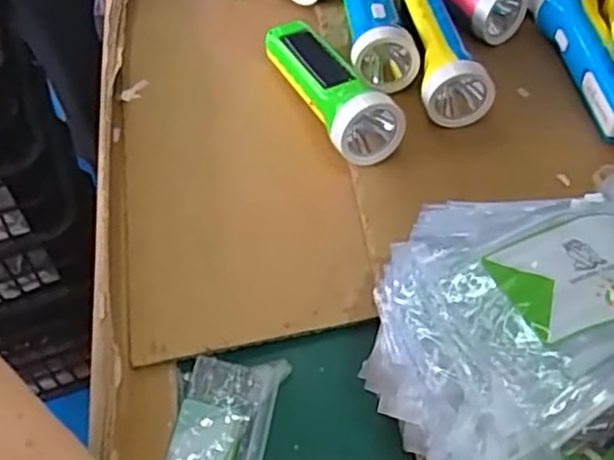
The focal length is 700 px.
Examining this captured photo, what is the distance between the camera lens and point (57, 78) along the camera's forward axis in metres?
1.23

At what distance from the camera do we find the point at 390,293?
41.0cm

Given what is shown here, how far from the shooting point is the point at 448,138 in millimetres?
550

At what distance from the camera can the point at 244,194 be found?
1.775ft

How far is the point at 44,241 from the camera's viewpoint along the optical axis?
96.4 centimetres

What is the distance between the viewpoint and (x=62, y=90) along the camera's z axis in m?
1.25

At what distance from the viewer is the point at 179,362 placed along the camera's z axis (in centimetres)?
45.6

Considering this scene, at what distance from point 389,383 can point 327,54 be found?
0.956 feet

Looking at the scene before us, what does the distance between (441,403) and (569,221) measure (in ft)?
0.45

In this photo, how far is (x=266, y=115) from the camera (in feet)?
1.97

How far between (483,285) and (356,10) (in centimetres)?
32.8

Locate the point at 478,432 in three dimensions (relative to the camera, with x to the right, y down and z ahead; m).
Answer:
(0.084, 0.099, 0.340)

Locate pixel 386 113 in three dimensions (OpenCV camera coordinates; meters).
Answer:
(0.058, -0.084, 0.503)

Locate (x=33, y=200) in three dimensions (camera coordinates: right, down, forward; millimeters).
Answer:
(-350, -39, 940)

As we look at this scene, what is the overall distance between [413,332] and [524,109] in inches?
10.63

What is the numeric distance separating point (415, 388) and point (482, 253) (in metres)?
0.09

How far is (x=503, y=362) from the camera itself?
0.35 m
